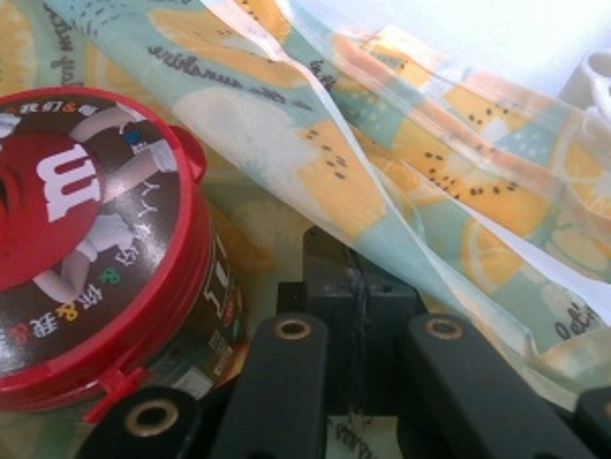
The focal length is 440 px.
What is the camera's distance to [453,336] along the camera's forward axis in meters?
0.071

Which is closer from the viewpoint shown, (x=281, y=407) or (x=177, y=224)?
(x=281, y=407)

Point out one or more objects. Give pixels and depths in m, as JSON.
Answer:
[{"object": "tub", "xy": [27, 242], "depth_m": 0.075}]

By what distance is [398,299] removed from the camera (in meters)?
0.080

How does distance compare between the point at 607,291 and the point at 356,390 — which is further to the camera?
the point at 607,291

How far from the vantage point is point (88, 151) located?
8.5 centimetres

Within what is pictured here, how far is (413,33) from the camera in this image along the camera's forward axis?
21.0 cm

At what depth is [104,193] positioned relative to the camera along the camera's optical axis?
8.0 cm

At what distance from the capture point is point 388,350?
3.14 inches

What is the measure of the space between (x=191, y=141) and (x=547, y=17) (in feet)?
0.693

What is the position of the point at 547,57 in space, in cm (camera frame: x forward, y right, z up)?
(20.1, 11.0, 7.8)

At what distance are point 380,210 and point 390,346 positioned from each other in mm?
27

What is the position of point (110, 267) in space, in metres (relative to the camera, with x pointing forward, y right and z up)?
(0.074, -0.033, -0.006)

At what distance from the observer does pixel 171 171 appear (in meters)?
0.084

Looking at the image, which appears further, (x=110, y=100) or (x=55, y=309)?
(x=110, y=100)

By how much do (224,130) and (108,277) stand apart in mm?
45

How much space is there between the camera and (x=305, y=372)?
2.46 inches

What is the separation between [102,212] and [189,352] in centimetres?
3.6
